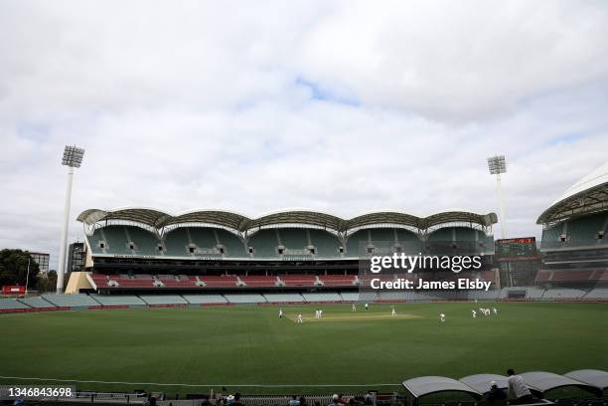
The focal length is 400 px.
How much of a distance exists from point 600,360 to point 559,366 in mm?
2751

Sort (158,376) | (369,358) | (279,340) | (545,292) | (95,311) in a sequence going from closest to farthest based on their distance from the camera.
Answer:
(158,376), (369,358), (279,340), (95,311), (545,292)

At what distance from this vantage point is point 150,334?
32.8m

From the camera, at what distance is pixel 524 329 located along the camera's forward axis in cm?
3372

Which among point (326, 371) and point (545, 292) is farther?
point (545, 292)

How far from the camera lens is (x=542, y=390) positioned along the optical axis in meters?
11.3

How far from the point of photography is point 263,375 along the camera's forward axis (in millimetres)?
19234

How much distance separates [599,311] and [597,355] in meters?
32.5

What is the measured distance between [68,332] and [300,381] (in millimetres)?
25687

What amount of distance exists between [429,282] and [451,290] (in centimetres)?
432

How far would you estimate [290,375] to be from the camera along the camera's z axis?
754 inches

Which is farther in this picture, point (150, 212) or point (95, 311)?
point (150, 212)

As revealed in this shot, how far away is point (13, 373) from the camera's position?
1934cm

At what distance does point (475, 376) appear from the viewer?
1285cm

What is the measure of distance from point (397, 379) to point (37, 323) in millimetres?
39318

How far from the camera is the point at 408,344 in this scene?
89.0 ft

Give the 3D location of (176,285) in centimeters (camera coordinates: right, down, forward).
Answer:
(-2474, 1588, 7838)

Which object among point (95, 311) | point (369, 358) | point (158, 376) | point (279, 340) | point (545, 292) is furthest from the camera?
point (545, 292)

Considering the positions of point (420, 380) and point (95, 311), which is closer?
point (420, 380)

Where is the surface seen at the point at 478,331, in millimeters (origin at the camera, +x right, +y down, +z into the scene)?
(14332, 10576, 33250)

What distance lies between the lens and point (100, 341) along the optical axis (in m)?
29.2

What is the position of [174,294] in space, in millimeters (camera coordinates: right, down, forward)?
(-25281, 17726, 78875)

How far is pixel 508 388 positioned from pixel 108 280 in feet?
249
